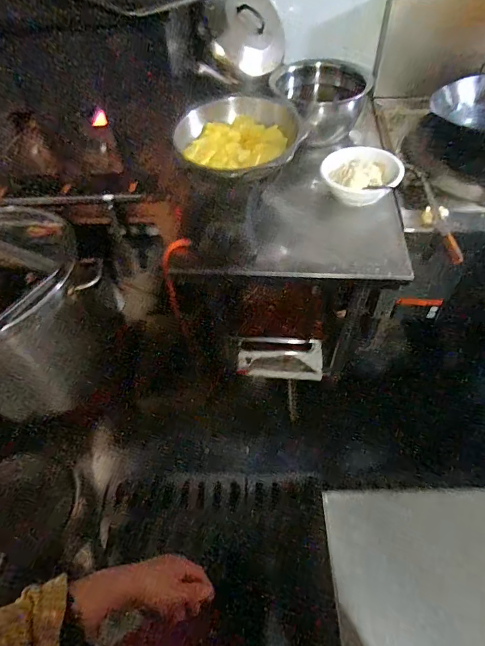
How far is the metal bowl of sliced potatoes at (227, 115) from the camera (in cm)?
100.4
